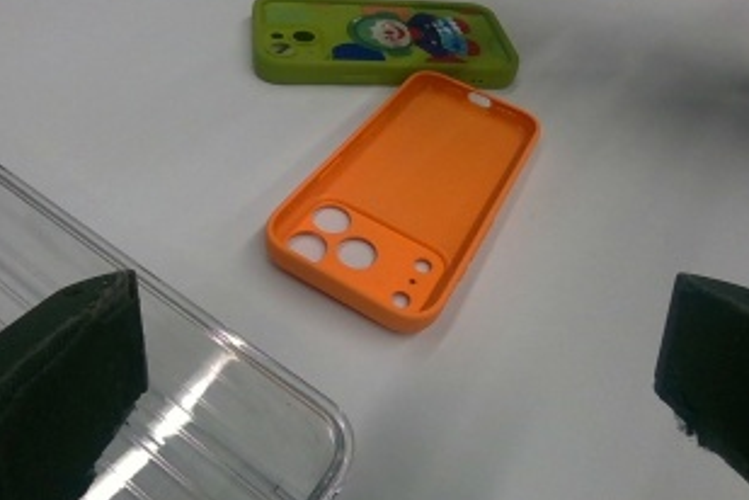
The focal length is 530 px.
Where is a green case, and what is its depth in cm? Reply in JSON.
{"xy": [330, 40], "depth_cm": 29.4}
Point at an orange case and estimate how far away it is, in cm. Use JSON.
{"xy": [381, 224], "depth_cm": 22.8}
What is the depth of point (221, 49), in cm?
29.5
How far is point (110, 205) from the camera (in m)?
0.220
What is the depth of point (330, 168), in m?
0.239
